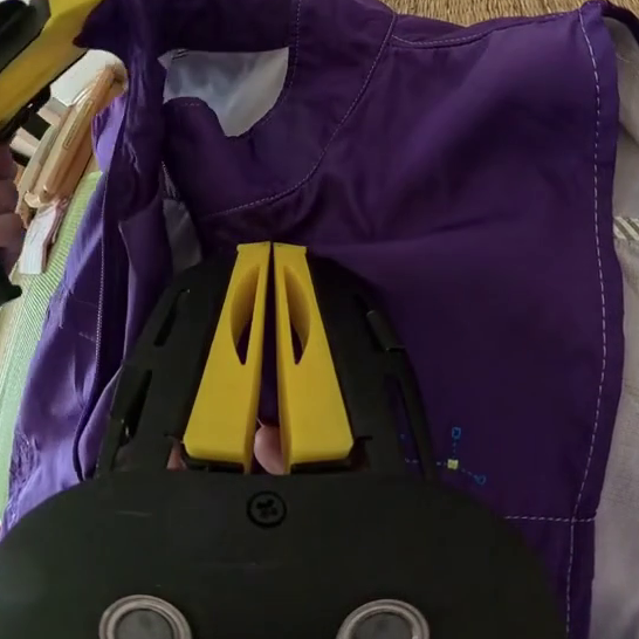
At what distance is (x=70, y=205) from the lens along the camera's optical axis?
1.563ft

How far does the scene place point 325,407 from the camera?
73 millimetres

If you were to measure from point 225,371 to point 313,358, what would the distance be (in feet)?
0.07

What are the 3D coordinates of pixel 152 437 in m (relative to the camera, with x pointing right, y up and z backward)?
(-0.033, -0.026, -0.061)

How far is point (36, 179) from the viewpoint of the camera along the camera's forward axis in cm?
61.2

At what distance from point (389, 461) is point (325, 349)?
31 millimetres

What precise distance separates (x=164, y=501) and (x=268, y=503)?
0.058 ft

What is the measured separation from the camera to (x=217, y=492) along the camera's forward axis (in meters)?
0.05

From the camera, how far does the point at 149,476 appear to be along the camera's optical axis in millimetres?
50

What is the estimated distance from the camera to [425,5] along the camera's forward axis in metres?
0.15

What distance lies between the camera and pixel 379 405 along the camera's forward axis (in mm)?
74

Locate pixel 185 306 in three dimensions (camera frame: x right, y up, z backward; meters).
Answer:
(-0.037, 0.003, -0.086)

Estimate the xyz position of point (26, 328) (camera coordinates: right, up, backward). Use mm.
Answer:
(-555, -45, -473)

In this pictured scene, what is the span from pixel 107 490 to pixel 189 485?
0.049 feet

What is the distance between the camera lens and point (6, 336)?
56.8 centimetres

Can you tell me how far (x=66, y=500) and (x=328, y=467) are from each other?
0.05 metres

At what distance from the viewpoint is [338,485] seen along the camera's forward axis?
0.181 ft
